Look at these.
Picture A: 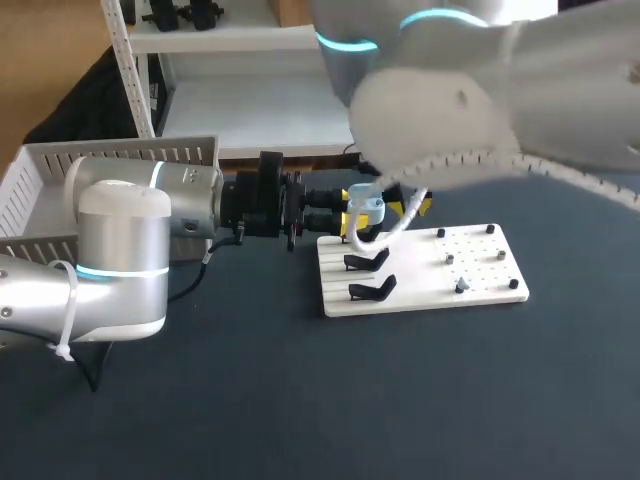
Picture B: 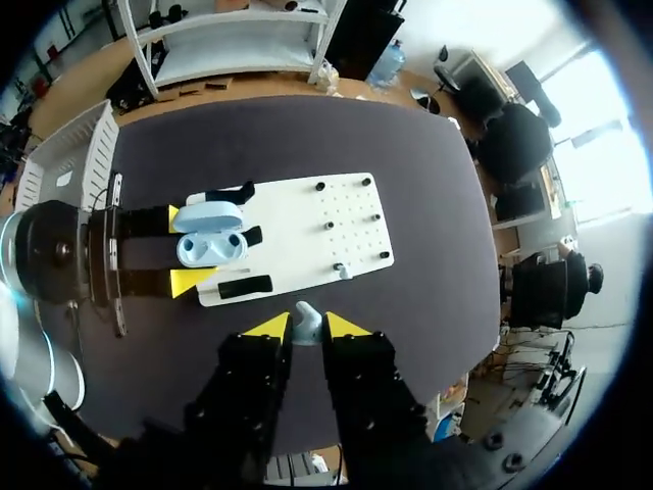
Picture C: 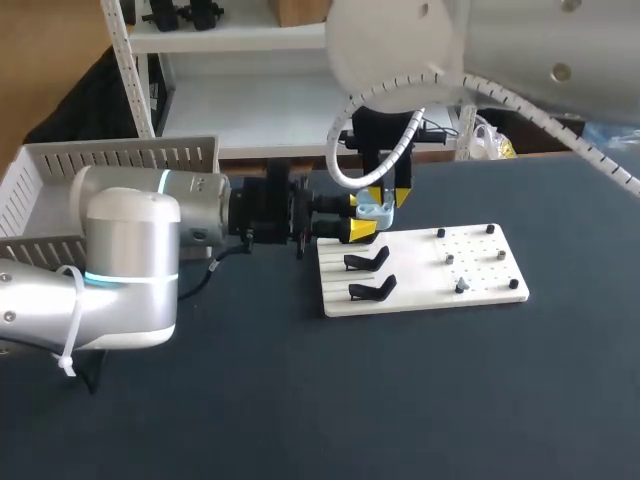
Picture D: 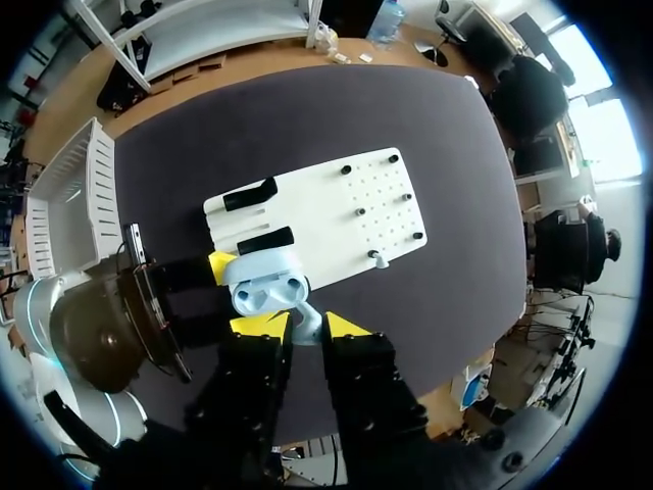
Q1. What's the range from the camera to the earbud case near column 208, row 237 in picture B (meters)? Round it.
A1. 0.13 m

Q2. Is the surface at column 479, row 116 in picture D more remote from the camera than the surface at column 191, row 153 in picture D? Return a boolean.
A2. True

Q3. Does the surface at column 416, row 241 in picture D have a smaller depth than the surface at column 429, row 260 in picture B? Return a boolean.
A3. True

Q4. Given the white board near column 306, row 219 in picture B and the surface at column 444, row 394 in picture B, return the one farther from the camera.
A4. The surface at column 444, row 394 in picture B

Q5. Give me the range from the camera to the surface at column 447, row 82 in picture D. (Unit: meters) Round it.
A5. 0.33 m

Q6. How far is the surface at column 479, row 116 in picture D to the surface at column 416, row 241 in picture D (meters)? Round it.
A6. 0.38 m

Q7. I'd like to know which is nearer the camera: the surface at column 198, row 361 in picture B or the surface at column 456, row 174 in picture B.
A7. The surface at column 198, row 361 in picture B

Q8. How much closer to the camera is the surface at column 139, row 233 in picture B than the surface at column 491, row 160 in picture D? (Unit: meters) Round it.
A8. 0.22 m

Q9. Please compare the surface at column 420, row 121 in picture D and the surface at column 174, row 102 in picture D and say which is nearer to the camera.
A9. The surface at column 420, row 121 in picture D

